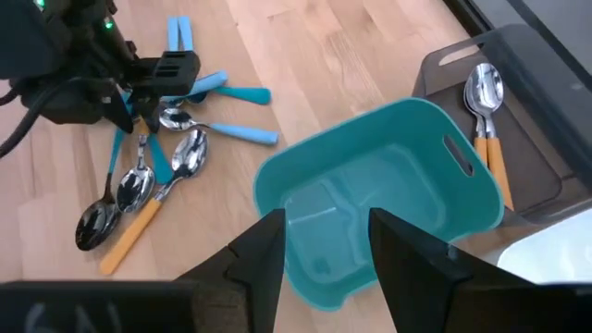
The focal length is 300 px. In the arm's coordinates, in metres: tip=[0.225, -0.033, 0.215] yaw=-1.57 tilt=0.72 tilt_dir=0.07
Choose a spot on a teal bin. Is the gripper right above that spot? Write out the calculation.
Teal bin: pixel (381, 200)
Where the gripper would land: (318, 260)
Offset right in the picture ≈ 0.073 m
Offset up in the picture ≈ 0.066 m
Picture right, in the arm's axes = (cos(yaw), sin(yaw)) = (cos(-1.57), sin(-1.57)) = (0.001, -1.000)
Picture up, in the arm's axes = (-sin(yaw), cos(yaw)) = (1.000, 0.001)
Move = offset right * picture right + offset up * picture up = 0.073 * (0.001, -1.000) + 0.066 * (1.000, 0.001) = (0.066, -0.073) m
Target = tip + move = (0.225, -0.033) + (0.066, -0.073) = (0.291, -0.106) m
Length of the move = sqrt(0.066^2 + (-0.073)^2) = 0.098 m
Lined up (within 0.02 m)? 0.098 >= 0.02, so no
